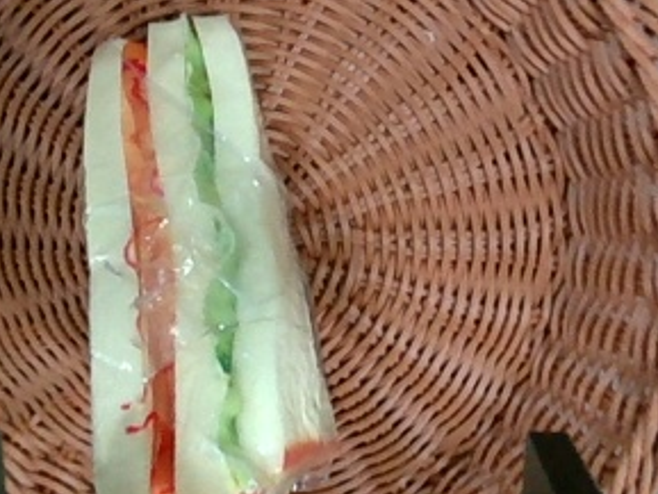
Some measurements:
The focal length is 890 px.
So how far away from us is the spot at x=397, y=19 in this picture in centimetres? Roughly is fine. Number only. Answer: 28
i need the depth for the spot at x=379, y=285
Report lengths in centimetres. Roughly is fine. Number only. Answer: 30
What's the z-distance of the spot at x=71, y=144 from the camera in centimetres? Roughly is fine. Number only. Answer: 29
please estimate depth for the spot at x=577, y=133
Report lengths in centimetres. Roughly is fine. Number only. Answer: 28
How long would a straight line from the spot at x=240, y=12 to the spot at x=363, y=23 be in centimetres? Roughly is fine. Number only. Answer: 4
